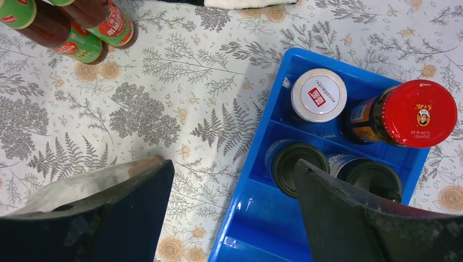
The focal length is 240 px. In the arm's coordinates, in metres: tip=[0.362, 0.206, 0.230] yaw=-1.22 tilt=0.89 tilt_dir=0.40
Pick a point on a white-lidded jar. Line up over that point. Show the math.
White-lidded jar: pixel (319, 92)
Spot straight below the gripper: (243, 147)
Offset right in the picture ≈ 0.088 m
Offset up in the picture ≈ 0.067 m
Picture right, in the arm's axes = (cos(yaw), sin(yaw)) = (cos(-1.22), sin(-1.22)) = (0.344, -0.939)
Picture up, in the arm's axes = (-sin(yaw), cos(yaw)) = (0.939, 0.344)
Move = offset right × picture right + offset up × picture up = 0.088 × (0.344, -0.939) + 0.067 × (0.939, 0.344) = (0.093, -0.060) m
New position = tip + move = (0.362, 0.206) + (0.093, -0.060) = (0.455, 0.146) m
Distance to move = √(0.093² + (-0.060)²) = 0.111 m
Lined up before moving (within 0.02 m)? 0.111 ≥ 0.02, so no
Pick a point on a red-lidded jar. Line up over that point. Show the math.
Red-lidded jar: pixel (405, 117)
Spot straight below the gripper: (243, 147)
Offset right in the picture ≈ 0.158 m
Offset up in the picture ≈ 0.035 m
Picture right, in the arm's axes = (cos(yaw), sin(yaw)) = (cos(-1.22), sin(-1.22)) = (0.344, -0.939)
Picture up, in the arm's axes = (-sin(yaw), cos(yaw)) = (0.939, 0.344)
Move = offset right × picture right + offset up × picture up = 0.158 × (0.344, -0.939) + 0.035 × (0.939, 0.344) = (0.087, -0.136) m
New position = tip + move = (0.362, 0.206) + (0.087, -0.136) = (0.449, 0.070) m
Distance to move = √(0.087² + (-0.136)²) = 0.161 m
Lined up before moving (within 0.02 m)? 0.161 ≥ 0.02, so no
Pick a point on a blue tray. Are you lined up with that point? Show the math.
Blue tray: pixel (261, 236)
Spot straight below the gripper: (243, 147)
Offset right in the picture ≈ 0.027 m
Offset up in the picture ≈ -0.130 m
Picture right, in the arm's axes = (cos(yaw), sin(yaw)) = (cos(-1.22), sin(-1.22)) = (0.344, -0.939)
Picture up, in the arm's axes = (-sin(yaw), cos(yaw)) = (0.939, 0.344)
Move = offset right × picture right + offset up × picture up = 0.027 × (0.344, -0.939) + (-0.130) × (0.939, 0.344) = (-0.113, -0.070) m
New position = tip + move = (0.362, 0.206) + (-0.113, -0.070) = (0.249, 0.136) m
Distance to move = √((-0.113)² + (-0.070)²) = 0.133 m
Lined up (within 0.02 m)? 0.133 ≥ 0.02, so no
